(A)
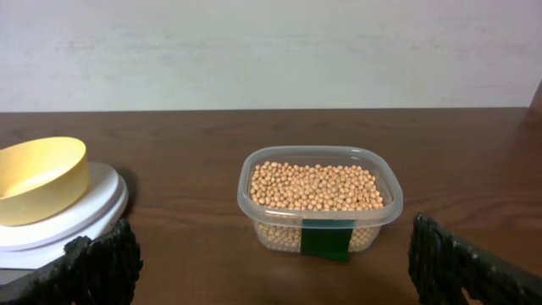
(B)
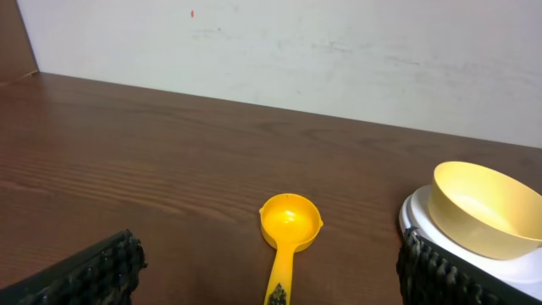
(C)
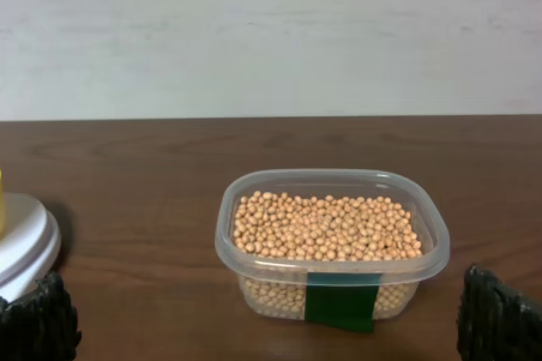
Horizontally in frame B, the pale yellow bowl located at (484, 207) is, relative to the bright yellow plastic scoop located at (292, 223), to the right.
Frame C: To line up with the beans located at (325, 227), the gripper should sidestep right.
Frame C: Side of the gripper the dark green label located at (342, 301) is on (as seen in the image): right
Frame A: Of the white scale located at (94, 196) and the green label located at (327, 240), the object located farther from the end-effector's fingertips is the white scale.
